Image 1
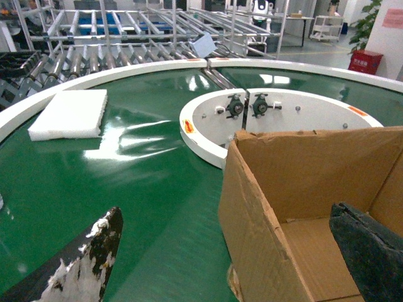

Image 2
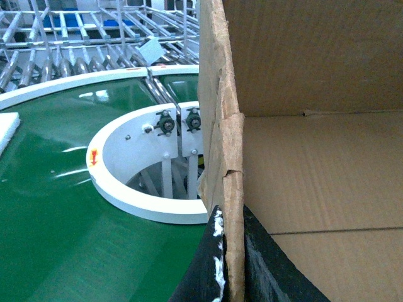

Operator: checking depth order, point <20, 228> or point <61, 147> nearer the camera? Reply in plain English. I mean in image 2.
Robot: Point <20, 228> is the nearer one.
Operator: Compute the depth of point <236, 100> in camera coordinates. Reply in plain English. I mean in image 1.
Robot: I'd estimate 101.4 cm.
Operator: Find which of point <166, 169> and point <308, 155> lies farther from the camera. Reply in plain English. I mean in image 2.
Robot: Point <166, 169> is deeper.
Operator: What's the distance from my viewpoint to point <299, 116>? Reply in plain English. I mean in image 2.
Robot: About 34.2 cm.
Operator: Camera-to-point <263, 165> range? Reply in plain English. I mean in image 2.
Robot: 30.3 cm from the camera.
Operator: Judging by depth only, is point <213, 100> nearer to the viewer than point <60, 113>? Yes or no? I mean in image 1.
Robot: no
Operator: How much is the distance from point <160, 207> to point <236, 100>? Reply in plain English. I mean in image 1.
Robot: roughly 63.0 cm
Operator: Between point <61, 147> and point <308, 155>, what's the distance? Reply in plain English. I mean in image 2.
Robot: Around 74.8 cm.
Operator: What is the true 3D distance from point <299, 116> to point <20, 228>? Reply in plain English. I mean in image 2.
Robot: Around 57.9 cm, point to point.
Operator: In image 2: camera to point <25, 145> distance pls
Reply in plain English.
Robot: 79.1 cm, roughly.
